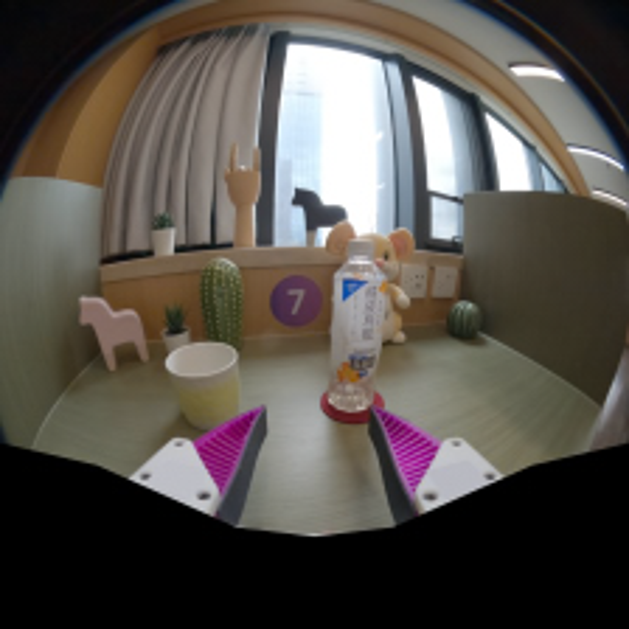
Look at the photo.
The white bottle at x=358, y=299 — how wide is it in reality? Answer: It's about 53 mm across.
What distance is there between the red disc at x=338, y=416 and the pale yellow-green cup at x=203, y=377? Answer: Around 171 mm, point to point.
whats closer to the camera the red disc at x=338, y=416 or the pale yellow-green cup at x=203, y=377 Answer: The pale yellow-green cup is nearer.
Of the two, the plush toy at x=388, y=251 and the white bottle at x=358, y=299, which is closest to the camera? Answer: The white bottle, by the look of it.
